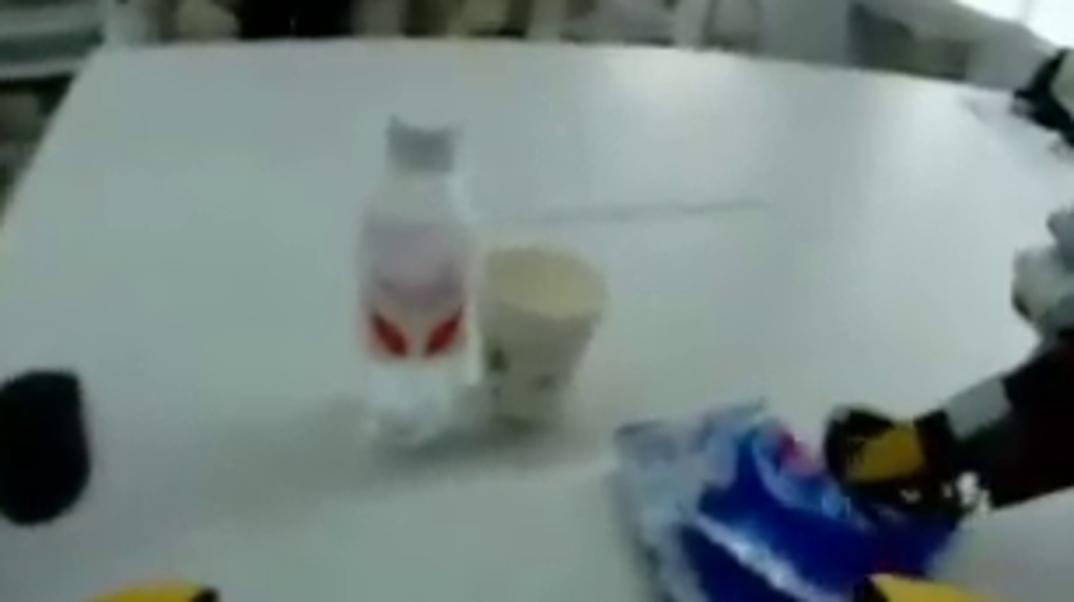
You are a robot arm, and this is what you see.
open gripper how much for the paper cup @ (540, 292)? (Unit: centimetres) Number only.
5.5

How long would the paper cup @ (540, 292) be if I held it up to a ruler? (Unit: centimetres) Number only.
9.6

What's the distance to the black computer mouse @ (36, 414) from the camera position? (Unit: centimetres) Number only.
32.2

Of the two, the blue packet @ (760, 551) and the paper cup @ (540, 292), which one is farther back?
paper cup

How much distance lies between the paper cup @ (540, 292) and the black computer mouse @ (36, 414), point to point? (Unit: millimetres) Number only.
284

